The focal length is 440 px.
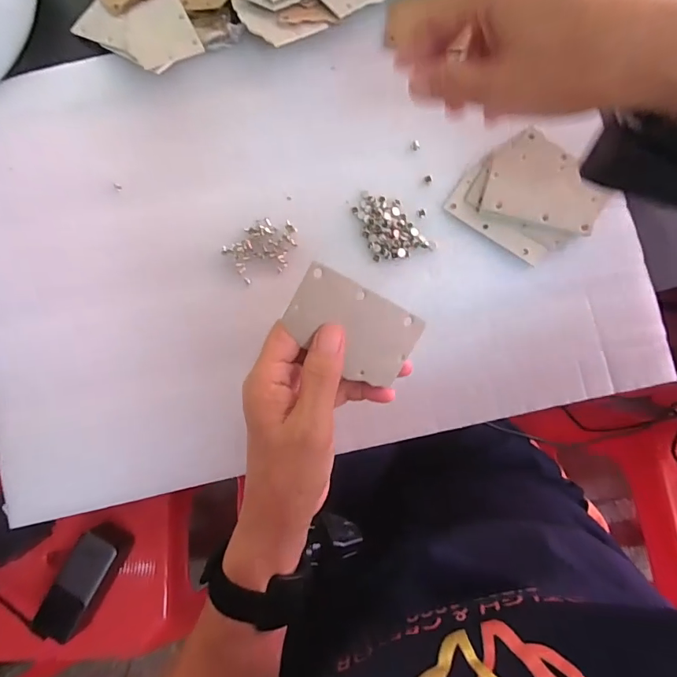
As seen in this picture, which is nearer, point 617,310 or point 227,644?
point 227,644

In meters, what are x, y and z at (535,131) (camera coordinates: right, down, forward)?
(0.159, -0.168, 0.358)

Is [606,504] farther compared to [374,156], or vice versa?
[606,504]

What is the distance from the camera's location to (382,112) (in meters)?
0.367

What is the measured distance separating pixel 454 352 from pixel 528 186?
0.139 metres

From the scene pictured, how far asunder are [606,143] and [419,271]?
0.495 feet

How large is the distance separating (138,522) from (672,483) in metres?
0.730

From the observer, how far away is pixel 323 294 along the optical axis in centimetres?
26.0

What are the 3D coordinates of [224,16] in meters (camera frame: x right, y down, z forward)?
(-0.099, -0.280, 0.385)

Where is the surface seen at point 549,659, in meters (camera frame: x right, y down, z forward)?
(0.098, 0.149, 0.206)

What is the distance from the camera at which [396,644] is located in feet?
0.840

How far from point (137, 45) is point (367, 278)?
0.275m

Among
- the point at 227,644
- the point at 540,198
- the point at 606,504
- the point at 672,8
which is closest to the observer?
the point at 672,8

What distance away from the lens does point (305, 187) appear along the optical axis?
1.198 ft

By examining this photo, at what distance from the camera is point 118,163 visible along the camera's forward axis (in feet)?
1.195

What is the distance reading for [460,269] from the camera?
13.68 inches

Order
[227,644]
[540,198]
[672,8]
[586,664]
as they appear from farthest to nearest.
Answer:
[540,198] → [227,644] → [586,664] → [672,8]

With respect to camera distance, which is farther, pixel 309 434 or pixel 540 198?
pixel 540 198

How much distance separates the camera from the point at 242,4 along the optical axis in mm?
367

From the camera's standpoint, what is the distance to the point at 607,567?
32.9 centimetres

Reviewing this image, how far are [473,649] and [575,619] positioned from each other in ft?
0.171

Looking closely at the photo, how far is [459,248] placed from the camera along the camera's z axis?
34.9cm

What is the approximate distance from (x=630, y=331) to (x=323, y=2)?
0.362m
